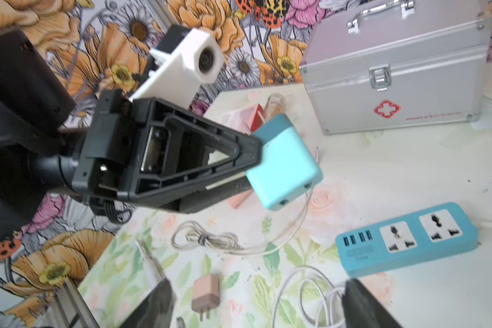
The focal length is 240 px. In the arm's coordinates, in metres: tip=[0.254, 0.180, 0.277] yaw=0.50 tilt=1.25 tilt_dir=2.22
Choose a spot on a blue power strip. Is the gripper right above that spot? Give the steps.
Blue power strip: at (433, 234)
Where the gripper would land: below the picture
Gap right in the picture ≈ 0.123 m
Gap up in the picture ≈ 0.110 m
Picture right, in the arm's axes = (cos(yaw), sin(yaw)) = (cos(0.50), sin(0.50)) = (0.878, 0.479)
Picture up, in the arm's axes = (-sin(yaw), cos(yaw)) = (-0.479, 0.878)
Move = gap right × picture right + gap up × picture up = 0.123 × (0.878, 0.479) + 0.110 × (-0.479, 0.878) = (0.055, 0.155) m
Target = tip + move = (0.254, 0.180) + (0.055, 0.155) = (0.309, 0.335) m
Length of the move = √(0.055² + 0.155²) = 0.164 m
Lined up (within 0.02 m)? 0.164 ≥ 0.02, so no
